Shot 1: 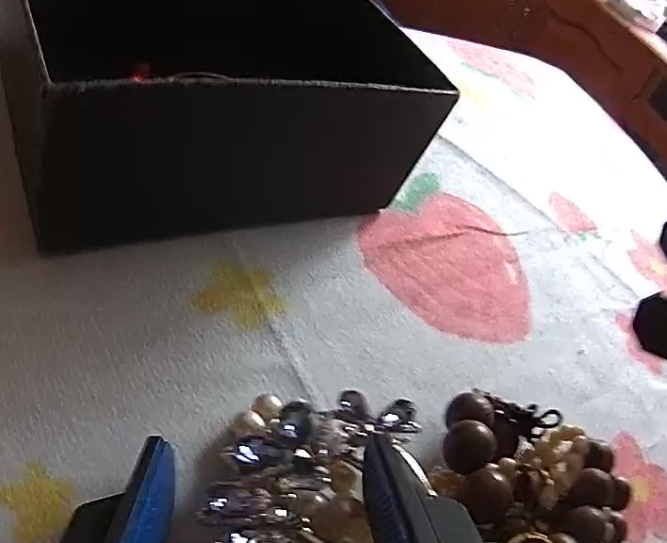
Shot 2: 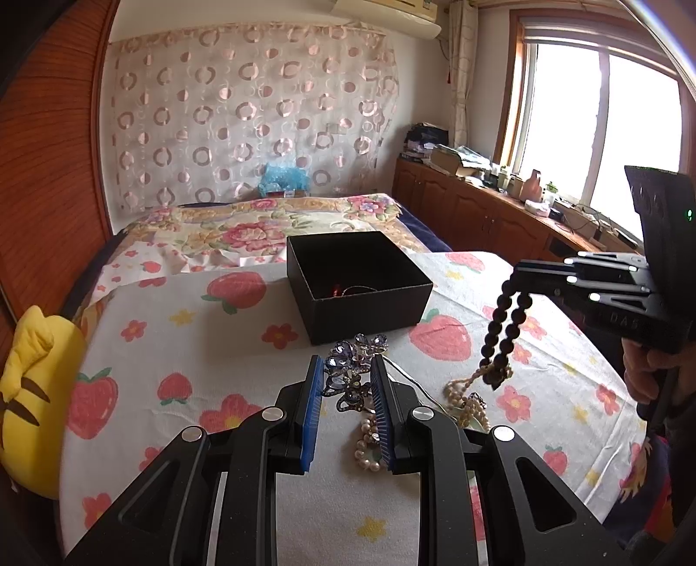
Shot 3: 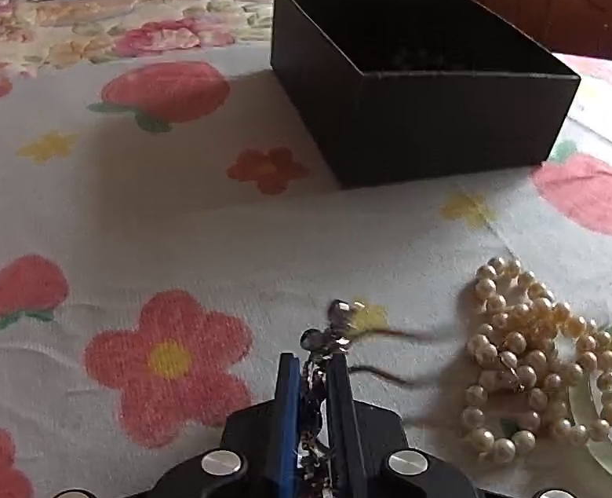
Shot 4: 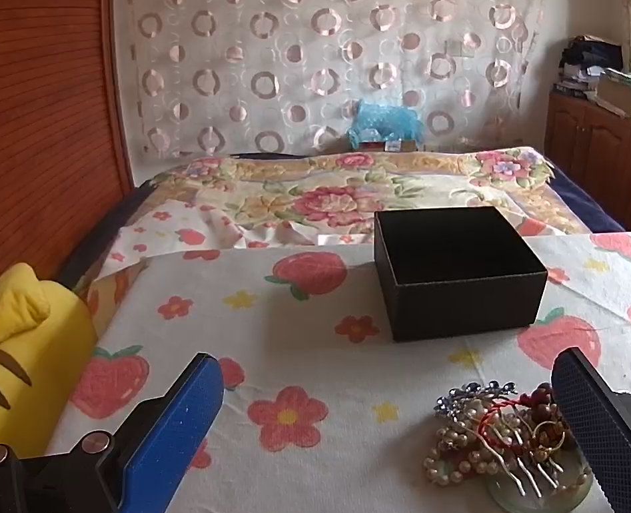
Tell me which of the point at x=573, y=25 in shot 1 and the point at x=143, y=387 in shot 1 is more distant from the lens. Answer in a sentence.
Comparing how far the point at x=573, y=25 in shot 1 and the point at x=143, y=387 in shot 1 are from the camera, the farther is the point at x=573, y=25 in shot 1.
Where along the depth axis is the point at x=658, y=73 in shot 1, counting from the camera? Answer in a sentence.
The point at x=658, y=73 in shot 1 appears at a camera distance of 110.6 centimetres.
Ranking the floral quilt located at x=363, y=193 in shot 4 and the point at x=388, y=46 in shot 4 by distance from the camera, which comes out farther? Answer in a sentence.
Comparing the point at x=388, y=46 in shot 4 and the floral quilt located at x=363, y=193 in shot 4, the more distant object is the point at x=388, y=46 in shot 4.
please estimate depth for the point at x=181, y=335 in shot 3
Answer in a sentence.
The point at x=181, y=335 in shot 3 is at a depth of 15.5 centimetres.
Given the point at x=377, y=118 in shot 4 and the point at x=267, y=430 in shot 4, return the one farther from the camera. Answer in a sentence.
Depth comparison of the point at x=377, y=118 in shot 4 and the point at x=267, y=430 in shot 4: the farther is the point at x=377, y=118 in shot 4.
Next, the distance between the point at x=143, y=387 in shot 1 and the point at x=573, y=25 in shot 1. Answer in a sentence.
A straight line from the point at x=143, y=387 in shot 1 to the point at x=573, y=25 in shot 1 would be 143.5 centimetres long.
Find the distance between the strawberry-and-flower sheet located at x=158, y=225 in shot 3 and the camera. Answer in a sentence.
The depth of the strawberry-and-flower sheet located at x=158, y=225 in shot 3 is 18.9 centimetres.
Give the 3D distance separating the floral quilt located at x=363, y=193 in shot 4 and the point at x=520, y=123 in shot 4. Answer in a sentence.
The distance of the floral quilt located at x=363, y=193 in shot 4 from the point at x=520, y=123 in shot 4 is about 135.7 centimetres.
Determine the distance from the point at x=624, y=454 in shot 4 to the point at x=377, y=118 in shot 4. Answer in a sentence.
The point at x=624, y=454 in shot 4 and the point at x=377, y=118 in shot 4 sit about 216.8 centimetres from each other.
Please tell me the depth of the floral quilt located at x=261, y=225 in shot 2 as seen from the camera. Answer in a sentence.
The depth at the floral quilt located at x=261, y=225 in shot 2 is 112.5 centimetres.
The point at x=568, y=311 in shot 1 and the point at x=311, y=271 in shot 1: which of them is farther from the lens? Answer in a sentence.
Of the point at x=568, y=311 in shot 1 and the point at x=311, y=271 in shot 1, the camera is farther from the point at x=568, y=311 in shot 1.
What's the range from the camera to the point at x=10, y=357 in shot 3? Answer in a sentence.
The distance between the lens and the point at x=10, y=357 in shot 3 is 14.0 centimetres.
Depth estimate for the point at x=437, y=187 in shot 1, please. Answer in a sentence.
The z-distance from the camera to the point at x=437, y=187 in shot 1 is 24.2 centimetres.
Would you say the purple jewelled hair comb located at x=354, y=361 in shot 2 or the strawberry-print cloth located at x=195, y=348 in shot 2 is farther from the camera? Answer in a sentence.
Of the purple jewelled hair comb located at x=354, y=361 in shot 2 and the strawberry-print cloth located at x=195, y=348 in shot 2, the more remote from the camera is the strawberry-print cloth.
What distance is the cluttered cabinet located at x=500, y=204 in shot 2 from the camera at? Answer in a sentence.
Relative to the camera, the cluttered cabinet located at x=500, y=204 in shot 2 sits at a depth of 128.5 centimetres.
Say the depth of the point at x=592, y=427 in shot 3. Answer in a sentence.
In camera coordinates, the point at x=592, y=427 in shot 3 has a depth of 12.7 centimetres.
